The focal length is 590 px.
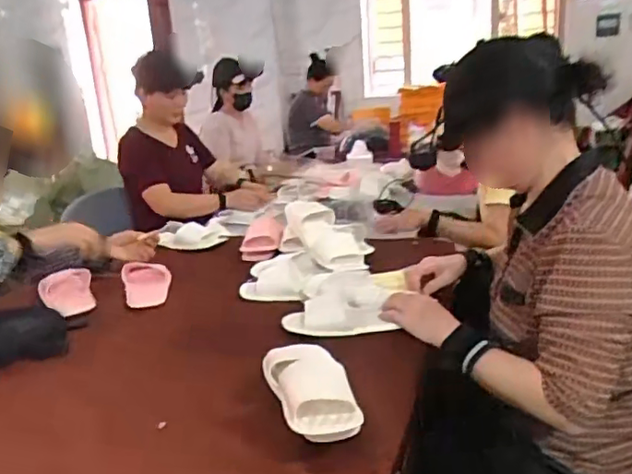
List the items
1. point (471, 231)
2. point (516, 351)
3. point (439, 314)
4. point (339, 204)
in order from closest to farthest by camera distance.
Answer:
point (516, 351) < point (439, 314) < point (471, 231) < point (339, 204)

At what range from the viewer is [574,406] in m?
0.807

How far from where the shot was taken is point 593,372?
804 millimetres

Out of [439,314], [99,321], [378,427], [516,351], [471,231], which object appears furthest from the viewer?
[471,231]

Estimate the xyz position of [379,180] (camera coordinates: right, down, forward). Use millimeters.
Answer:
(262, -235, 2435)

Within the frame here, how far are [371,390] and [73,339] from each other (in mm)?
542

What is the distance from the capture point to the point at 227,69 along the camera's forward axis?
2713 millimetres

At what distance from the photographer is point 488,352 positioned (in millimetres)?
903

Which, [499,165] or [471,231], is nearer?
[499,165]

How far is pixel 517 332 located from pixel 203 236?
0.905m

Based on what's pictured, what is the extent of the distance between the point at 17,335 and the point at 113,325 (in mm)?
165

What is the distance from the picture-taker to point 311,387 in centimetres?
75.0

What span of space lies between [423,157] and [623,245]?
0.342m

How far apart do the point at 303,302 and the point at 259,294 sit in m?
0.126

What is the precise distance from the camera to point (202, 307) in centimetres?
116.2

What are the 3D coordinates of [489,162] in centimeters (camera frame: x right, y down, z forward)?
(26.8, -11.5, 91.7)

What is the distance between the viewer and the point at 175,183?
245.8 centimetres

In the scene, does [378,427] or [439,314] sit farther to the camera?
[439,314]

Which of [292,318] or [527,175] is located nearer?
[527,175]

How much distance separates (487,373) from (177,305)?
613 mm

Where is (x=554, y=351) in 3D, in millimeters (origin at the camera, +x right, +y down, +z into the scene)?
(330, 159, 823)

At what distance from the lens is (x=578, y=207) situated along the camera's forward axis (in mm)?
854

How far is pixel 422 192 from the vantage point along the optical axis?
225.0cm
